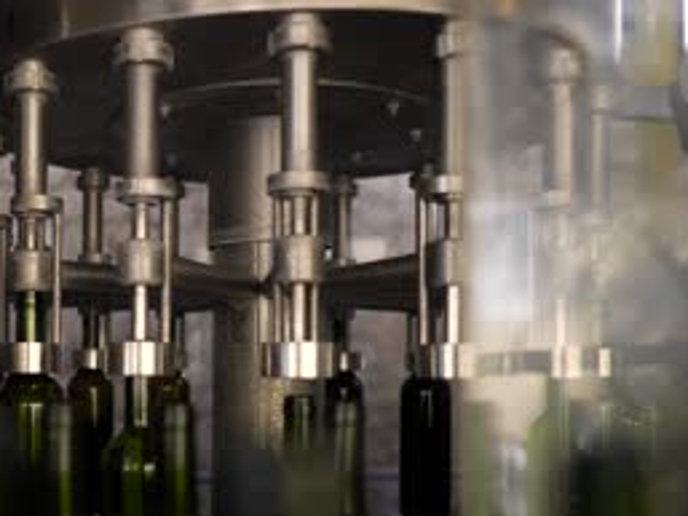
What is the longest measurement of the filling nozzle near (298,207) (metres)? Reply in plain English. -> About 0.34 metres, I think.
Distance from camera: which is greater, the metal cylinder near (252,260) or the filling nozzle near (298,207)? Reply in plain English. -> The metal cylinder, I'd say.
